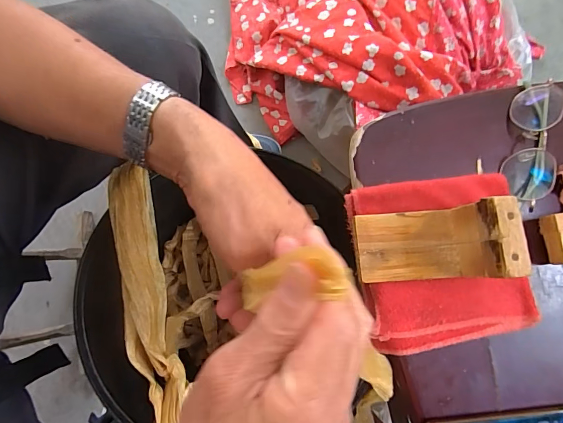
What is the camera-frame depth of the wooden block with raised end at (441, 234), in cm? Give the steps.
Edges: (355, 256), (525, 235)
Physical size across the line of sight ~ 14.0 cm
Size in the image = sqrt((525 - 355)**2 + (256 - 235)**2) = 171 px
Focal length ~ 370 px
Depth = focal length * physical size / size in the image = 370 * 14.0 / 171 = 30.3 cm
